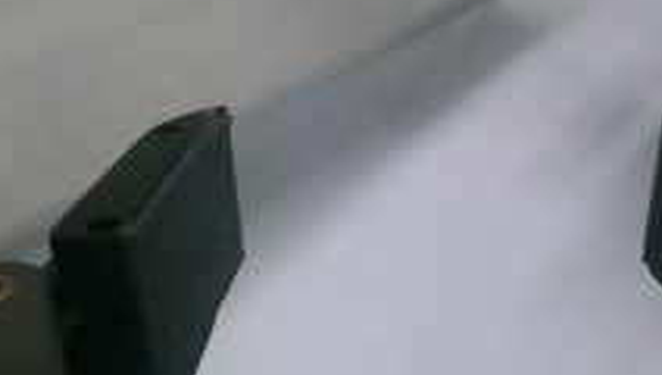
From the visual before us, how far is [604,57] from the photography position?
0.438 meters

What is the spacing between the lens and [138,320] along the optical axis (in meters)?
0.079

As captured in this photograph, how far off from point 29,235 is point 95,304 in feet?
0.646

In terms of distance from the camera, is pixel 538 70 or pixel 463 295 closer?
pixel 463 295

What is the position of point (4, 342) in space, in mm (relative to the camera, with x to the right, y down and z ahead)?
(-31, 15, 68)

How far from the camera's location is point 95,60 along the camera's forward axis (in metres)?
0.302

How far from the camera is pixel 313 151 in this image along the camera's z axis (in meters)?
0.327

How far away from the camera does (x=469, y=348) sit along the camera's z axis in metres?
0.289

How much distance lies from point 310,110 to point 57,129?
0.117 m

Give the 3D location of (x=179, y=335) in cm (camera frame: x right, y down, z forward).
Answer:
(-1.9, 1.9, 8.9)

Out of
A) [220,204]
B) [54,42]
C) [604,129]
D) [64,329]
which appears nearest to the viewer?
[64,329]

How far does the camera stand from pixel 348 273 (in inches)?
11.59

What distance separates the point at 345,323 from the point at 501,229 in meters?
0.100

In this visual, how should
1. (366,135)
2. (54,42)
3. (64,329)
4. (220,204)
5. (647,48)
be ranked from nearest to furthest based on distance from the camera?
(64,329), (220,204), (54,42), (366,135), (647,48)

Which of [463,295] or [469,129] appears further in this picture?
[469,129]

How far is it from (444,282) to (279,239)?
0.077 metres

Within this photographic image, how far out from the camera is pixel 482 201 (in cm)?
33.8

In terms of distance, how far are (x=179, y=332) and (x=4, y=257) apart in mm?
193

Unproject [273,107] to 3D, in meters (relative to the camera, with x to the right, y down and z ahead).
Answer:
(-0.027, -0.039, 0.332)

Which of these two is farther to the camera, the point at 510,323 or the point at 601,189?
the point at 601,189

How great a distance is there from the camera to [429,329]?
0.289 metres

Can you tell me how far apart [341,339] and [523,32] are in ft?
0.825

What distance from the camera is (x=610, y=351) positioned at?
0.306 m
